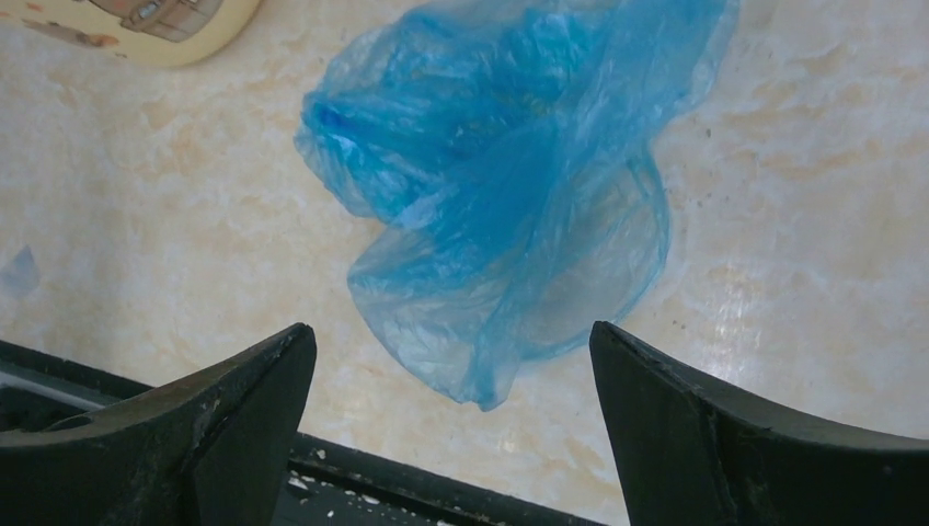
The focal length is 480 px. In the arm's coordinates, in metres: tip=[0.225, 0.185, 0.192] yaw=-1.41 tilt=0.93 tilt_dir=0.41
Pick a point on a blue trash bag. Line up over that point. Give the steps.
Blue trash bag: pixel (489, 110)
Going straight down, the gripper lands at: (519, 308)
Offset right in the picture ≈ -0.024 m
Offset up in the picture ≈ 0.117 m
Picture right, in the arm's axes = (cos(yaw), sin(yaw)) = (cos(-1.41), sin(-1.41)) = (0.160, -0.987)
Picture up, in the arm's axes = (-sin(yaw), cos(yaw)) = (0.987, 0.160)
Move = offset right · picture right + offset up · picture up = -0.024 · (0.160, -0.987) + 0.117 · (0.987, 0.160) = (0.112, 0.042) m
Goal = tip + move = (0.225, 0.185) + (0.112, 0.042) = (0.337, 0.227) m
Distance to move = √(0.112² + 0.042²) = 0.120 m
Already lined up (within 0.02 m)? 0.120 ≥ 0.02, so no
